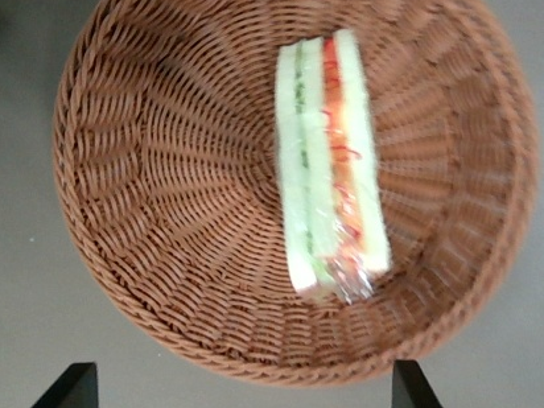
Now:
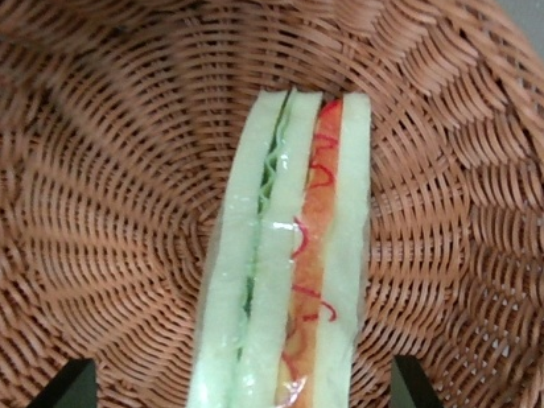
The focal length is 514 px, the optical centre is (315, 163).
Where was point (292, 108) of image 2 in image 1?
[304, 50]
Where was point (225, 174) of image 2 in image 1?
[272, 110]
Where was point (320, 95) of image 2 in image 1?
[320, 38]
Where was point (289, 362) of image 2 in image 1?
[339, 187]
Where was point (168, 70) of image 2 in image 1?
[219, 53]
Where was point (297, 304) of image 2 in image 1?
[334, 155]
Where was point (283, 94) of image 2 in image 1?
[296, 44]
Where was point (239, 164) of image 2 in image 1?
[280, 90]
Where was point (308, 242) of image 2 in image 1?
[332, 119]
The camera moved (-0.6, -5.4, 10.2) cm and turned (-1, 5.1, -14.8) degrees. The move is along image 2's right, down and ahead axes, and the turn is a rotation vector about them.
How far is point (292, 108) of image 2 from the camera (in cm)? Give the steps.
Match in image 1: (304, 50)
Lens distortion: small
Without the rotation = (304, 50) rotated by (1, -5.1, 14.8) degrees = (289, 35)
Parallax in y = 35 - 108 = -73 px
Pixels from centre = 35 - 163 = -128 px
Depth = (focal length * move down - pixels from centre * move ahead) / parallax = (514 * (-5.4) - (-128) * 10.2) / (-73) = (-2775.6 - (-1305.6)) / (-73) = -1470 / (-73) = 20.1 cm
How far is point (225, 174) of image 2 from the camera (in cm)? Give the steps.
Match in image 1: (272, 110)
Lens distortion: small
Without the rotation = (272, 110) rotated by (1, -5.1, 14.8) degrees = (242, 85)
Parallax in y = 85 - 174 = -89 px
Pixels from centre = 85 - 163 = -78 px
Depth = (focal length * move down - pixels from centre * move ahead) / parallax = (514 * (-5.4) - (-78) * 10.2) / (-89) = (-2775.6 - (-795.6)) / (-89) = -1980 / (-89) = 22.2 cm
